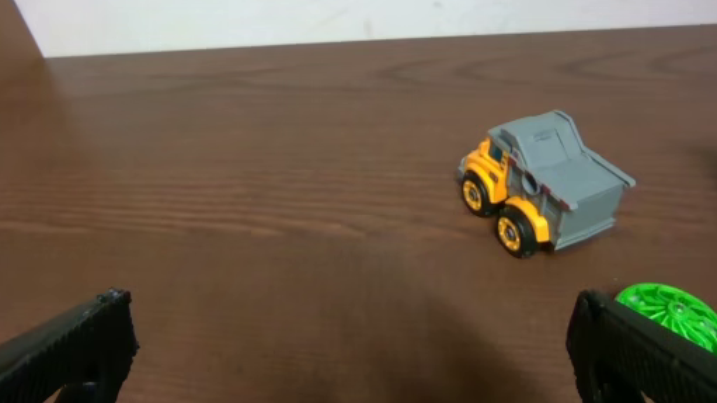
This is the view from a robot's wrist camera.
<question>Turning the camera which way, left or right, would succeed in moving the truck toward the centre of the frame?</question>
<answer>right</answer>
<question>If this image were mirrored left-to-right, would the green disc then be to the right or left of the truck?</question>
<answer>left</answer>
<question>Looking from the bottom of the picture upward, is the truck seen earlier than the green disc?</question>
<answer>no</answer>
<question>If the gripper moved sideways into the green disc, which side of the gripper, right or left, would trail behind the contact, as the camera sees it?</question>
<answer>left</answer>
